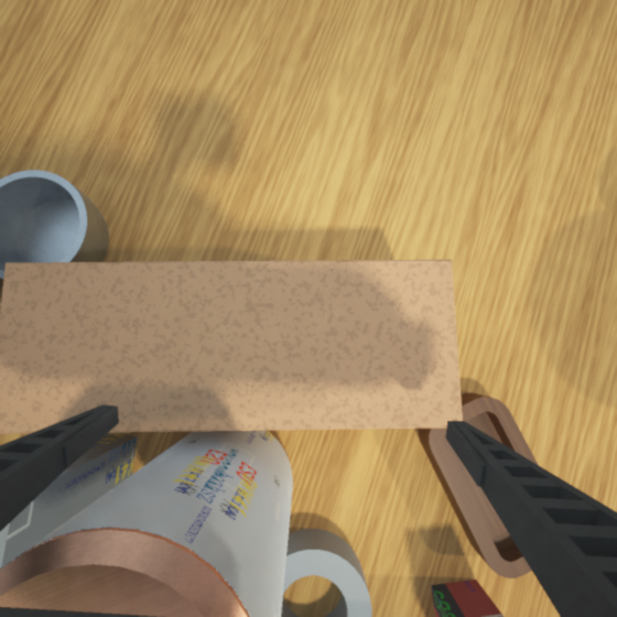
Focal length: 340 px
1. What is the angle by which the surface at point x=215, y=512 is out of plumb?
0°.
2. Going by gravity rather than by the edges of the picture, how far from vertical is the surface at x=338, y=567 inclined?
90°.
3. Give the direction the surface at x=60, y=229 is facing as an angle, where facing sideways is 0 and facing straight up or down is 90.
90°.
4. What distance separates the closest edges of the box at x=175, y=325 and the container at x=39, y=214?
0.8 centimetres.
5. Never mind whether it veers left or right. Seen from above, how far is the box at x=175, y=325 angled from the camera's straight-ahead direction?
85°.
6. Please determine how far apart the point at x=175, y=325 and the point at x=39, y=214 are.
13.6 centimetres.
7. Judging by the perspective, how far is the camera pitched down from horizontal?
83°.
